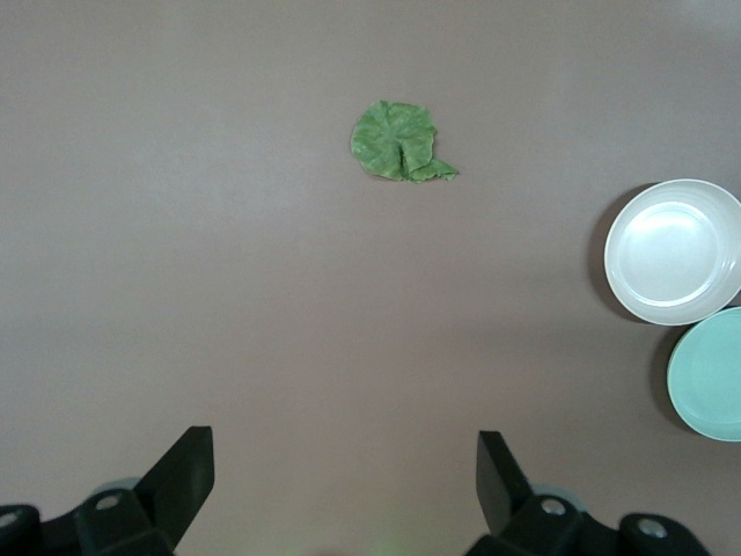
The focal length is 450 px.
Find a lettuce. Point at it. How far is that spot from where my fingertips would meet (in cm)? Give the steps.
Where the fingertips would meet: pixel (346, 452), depth ≈ 16.4 cm
Lettuce: pixel (400, 141), depth ≈ 60.4 cm
Ahead = object depth - fingertip depth = 60.4 - 16.4 = 44.0 cm
Right of the fingertips ≈ 4.5 cm
Down from the fingertips ≈ -25.2 cm
Total distance = √(ahead² + right² + down²) = √(44.0² + 4.5² + (-25.2)²) = 50.9 cm
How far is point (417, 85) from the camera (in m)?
0.604
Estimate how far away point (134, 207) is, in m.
0.641
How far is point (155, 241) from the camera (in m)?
0.648
